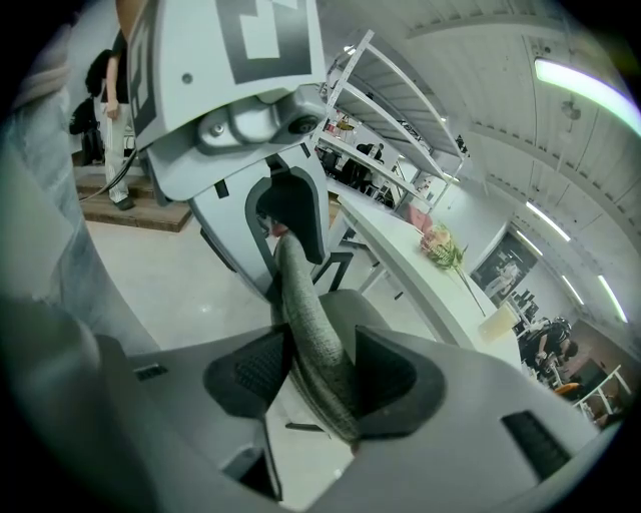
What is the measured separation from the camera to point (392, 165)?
3.97 meters

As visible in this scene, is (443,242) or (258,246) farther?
(443,242)

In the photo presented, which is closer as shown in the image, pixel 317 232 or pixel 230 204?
pixel 230 204

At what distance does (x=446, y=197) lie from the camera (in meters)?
4.46

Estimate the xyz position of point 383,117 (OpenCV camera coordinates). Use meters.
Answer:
(0.554, -1.215, 1.046)

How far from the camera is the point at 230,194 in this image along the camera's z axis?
0.07 m

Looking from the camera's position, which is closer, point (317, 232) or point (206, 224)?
point (206, 224)

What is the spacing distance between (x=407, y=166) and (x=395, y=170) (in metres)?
1.57

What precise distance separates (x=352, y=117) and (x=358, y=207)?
1.66m

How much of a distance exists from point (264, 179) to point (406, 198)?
2860mm

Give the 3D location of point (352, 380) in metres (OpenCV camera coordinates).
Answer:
(0.018, 0.078, 0.075)

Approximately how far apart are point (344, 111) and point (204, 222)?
198.7cm

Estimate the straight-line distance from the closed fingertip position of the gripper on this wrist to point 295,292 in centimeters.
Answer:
2.6

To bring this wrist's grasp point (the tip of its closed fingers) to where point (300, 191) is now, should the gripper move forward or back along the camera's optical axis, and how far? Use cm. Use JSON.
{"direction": "forward", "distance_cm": 2.3}

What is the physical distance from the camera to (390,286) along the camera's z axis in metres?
1.70

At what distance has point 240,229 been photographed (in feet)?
0.27

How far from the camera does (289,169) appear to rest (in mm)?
106

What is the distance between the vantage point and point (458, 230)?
4029 millimetres

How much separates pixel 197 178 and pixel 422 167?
2.73 metres

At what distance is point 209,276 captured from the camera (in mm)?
876

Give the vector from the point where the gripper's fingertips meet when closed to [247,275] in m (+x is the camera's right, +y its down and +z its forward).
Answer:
(-0.040, -0.038, -0.017)

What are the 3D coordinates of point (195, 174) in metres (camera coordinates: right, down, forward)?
(-0.063, -0.038, 0.058)

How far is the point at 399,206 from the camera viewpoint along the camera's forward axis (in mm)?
2437

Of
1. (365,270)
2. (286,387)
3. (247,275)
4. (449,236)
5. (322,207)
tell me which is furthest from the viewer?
(365,270)

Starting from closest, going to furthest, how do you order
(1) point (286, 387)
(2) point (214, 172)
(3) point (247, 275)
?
1. (2) point (214, 172)
2. (3) point (247, 275)
3. (1) point (286, 387)

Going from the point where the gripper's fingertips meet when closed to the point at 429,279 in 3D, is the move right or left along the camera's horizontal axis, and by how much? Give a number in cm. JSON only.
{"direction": "right", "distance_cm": 23.9}

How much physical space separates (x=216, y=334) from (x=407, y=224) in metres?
1.16
